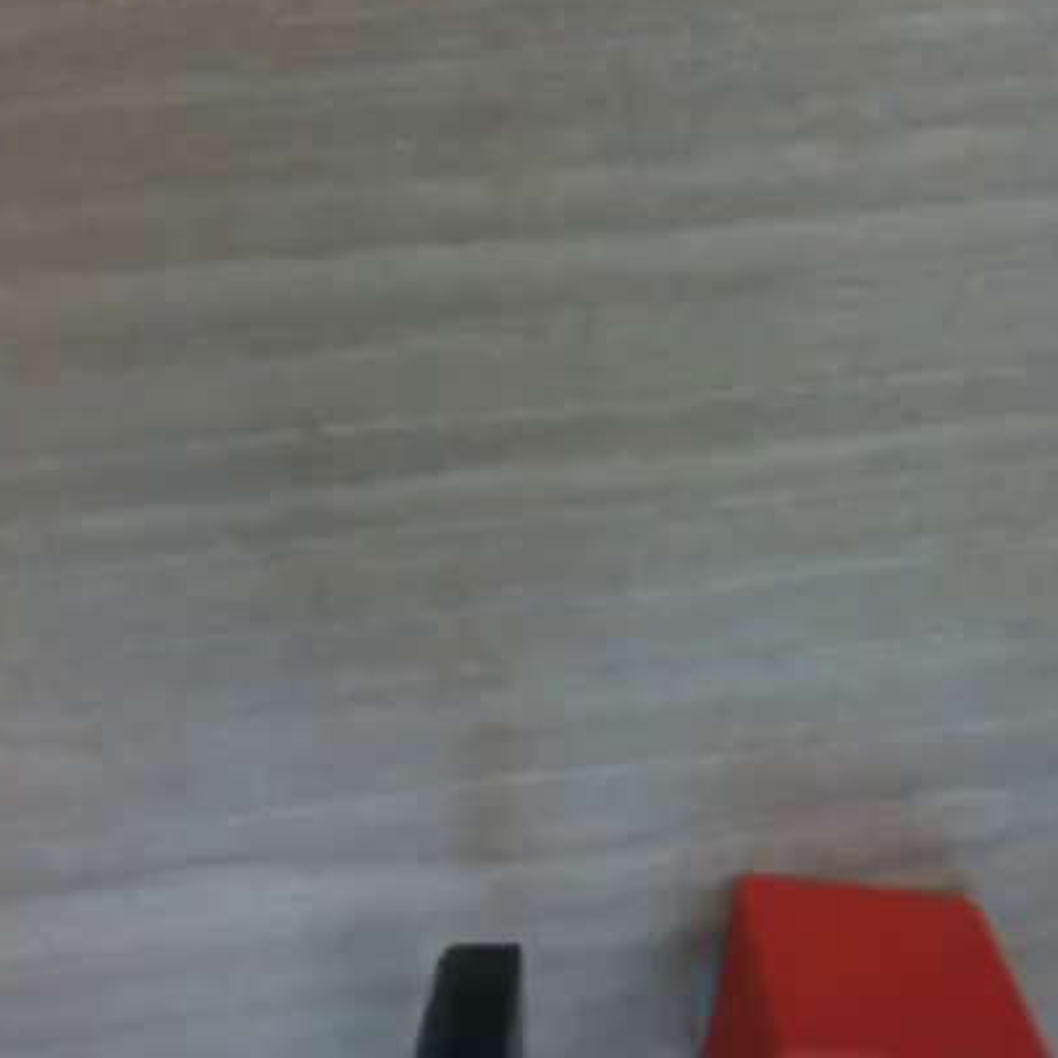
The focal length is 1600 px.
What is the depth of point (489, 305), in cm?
14.2
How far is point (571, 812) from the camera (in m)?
0.159
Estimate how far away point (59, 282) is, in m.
0.138
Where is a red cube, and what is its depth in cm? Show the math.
Position in the image: (872, 970)
Edges: (720, 966), (1006, 966)
Size in the image = 1006 - 720 = 286 px
Actual size ≈ 2.8 cm
Distance = focal length × actual size / size in the image = 1600 × 2.8 / 286 = 15.7 cm
